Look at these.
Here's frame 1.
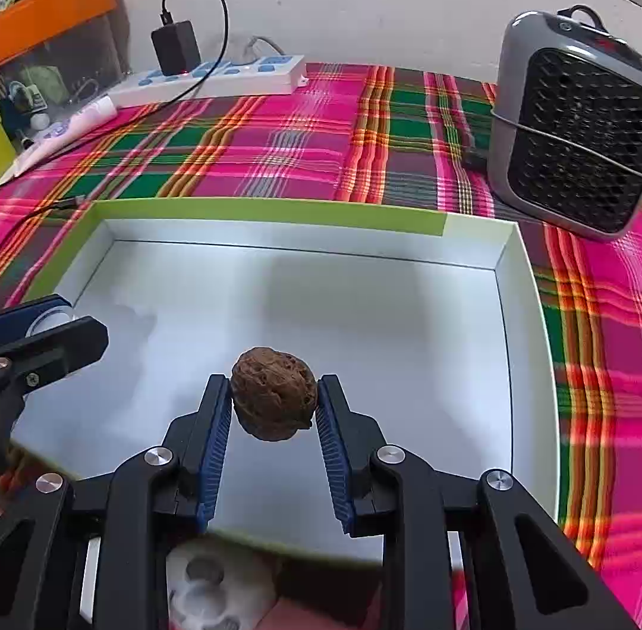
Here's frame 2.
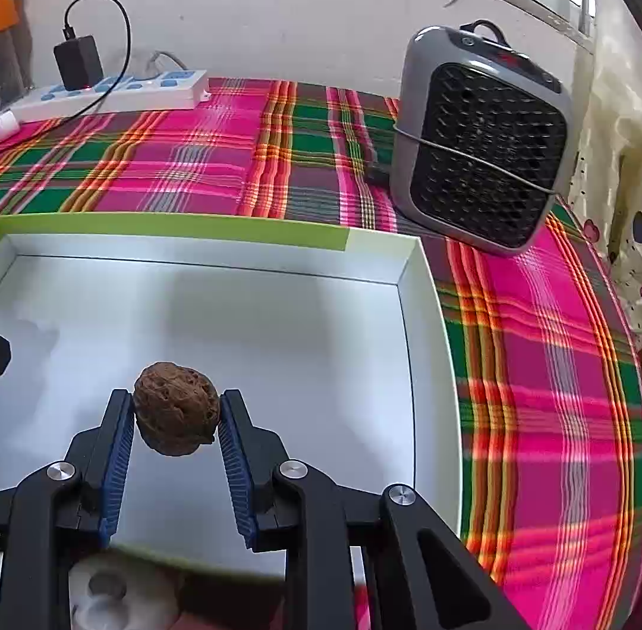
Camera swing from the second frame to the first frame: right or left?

left

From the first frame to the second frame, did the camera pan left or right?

right

